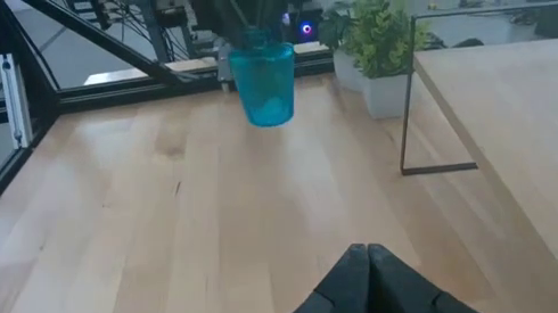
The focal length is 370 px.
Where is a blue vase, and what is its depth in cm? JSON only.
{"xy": [263, 63], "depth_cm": 37.5}
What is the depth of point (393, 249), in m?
0.358
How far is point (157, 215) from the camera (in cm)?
42.0
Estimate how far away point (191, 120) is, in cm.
59.3
